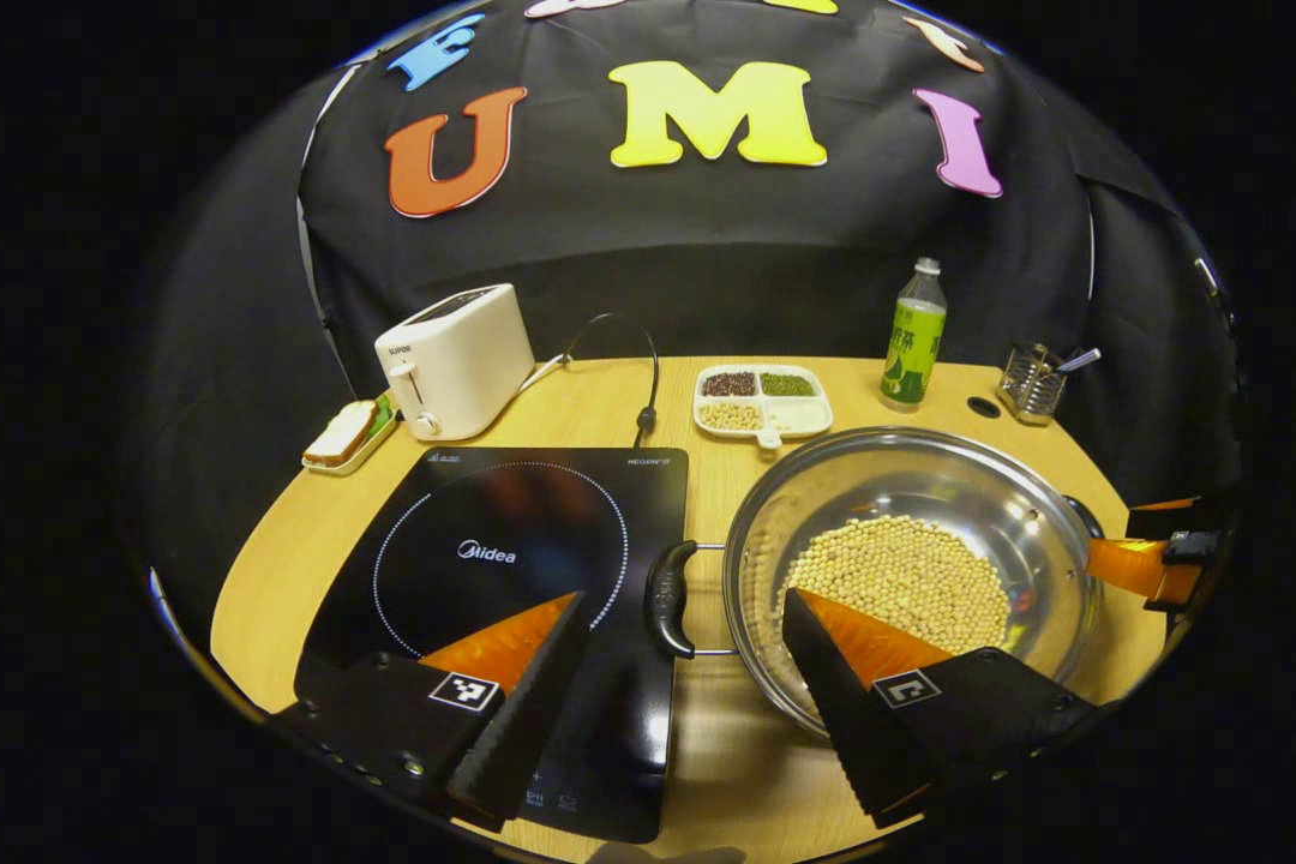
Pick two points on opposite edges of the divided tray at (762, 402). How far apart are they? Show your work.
Actual span ≈ 16.2 cm
Opposite edges: (693, 407), (831, 407)
Span in the image = 831 - 693 = 138 px
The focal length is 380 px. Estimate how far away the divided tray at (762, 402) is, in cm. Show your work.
Distance = focal length * actual span / span in the image = 380 * 16.2 / 138 = 44.6 cm
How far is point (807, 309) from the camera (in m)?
0.596
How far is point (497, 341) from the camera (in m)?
0.446
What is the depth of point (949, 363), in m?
0.570
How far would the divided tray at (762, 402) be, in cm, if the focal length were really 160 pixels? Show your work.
Distance = focal length * actual span / span in the image = 160 * 16.2 / 138 = 18.8 cm
